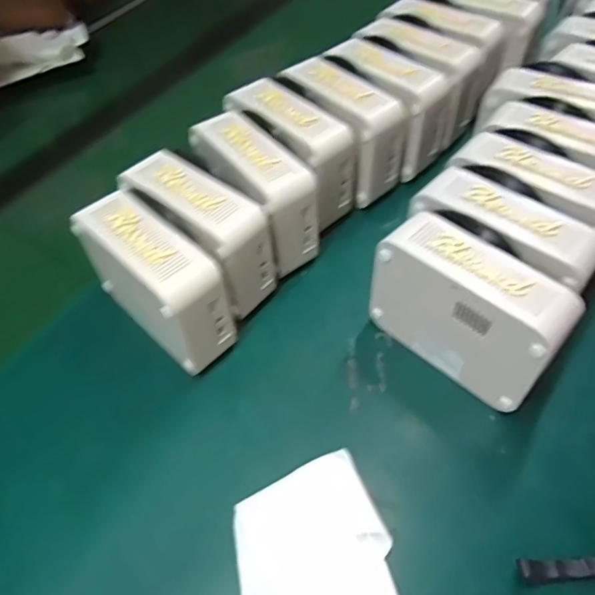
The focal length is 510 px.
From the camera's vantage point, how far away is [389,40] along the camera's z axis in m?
0.48

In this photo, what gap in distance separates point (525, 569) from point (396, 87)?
0.37 m

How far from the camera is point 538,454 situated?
0.34 meters

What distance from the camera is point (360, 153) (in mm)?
439

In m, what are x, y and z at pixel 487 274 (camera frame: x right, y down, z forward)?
(0.117, -0.014, 0.313)

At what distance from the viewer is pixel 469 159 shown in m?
0.38

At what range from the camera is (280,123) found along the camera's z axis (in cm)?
41.7

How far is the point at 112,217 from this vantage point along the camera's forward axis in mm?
360

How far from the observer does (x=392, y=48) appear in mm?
482

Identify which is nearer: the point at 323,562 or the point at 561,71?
the point at 323,562

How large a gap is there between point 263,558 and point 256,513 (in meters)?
0.03

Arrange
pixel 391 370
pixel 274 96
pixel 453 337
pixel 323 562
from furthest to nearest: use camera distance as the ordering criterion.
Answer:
pixel 274 96 → pixel 391 370 → pixel 453 337 → pixel 323 562

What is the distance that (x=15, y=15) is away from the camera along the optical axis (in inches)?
26.39

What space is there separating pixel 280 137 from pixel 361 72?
0.11m

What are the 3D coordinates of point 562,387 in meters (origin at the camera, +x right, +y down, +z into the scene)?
(0.188, 0.064, 0.361)

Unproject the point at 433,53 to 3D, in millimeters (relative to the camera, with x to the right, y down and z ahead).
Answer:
(128, -230, 479)

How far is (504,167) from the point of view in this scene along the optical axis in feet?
1.21

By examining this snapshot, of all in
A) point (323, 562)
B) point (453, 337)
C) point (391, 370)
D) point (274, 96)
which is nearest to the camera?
point (323, 562)

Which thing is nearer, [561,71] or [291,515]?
[291,515]

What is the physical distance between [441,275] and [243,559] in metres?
0.21

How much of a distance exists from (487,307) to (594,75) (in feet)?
0.90

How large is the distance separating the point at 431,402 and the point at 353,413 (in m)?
0.06
